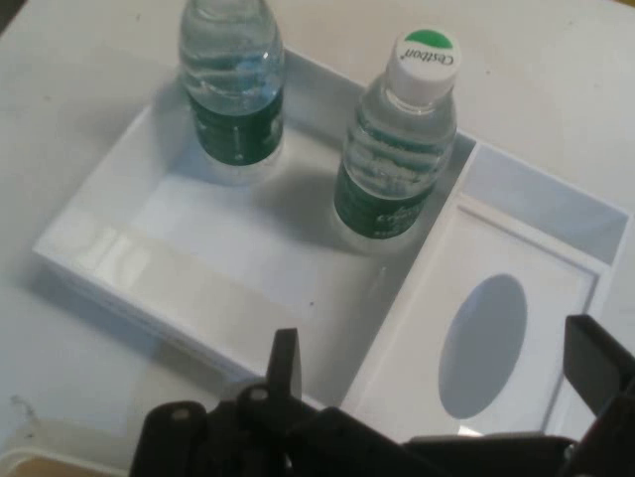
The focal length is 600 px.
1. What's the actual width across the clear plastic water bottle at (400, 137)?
5.5 centimeters
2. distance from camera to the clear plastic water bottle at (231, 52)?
32.4 centimeters
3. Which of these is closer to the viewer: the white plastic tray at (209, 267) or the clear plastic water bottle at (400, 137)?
The clear plastic water bottle
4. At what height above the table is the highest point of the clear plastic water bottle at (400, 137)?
19.0 centimeters
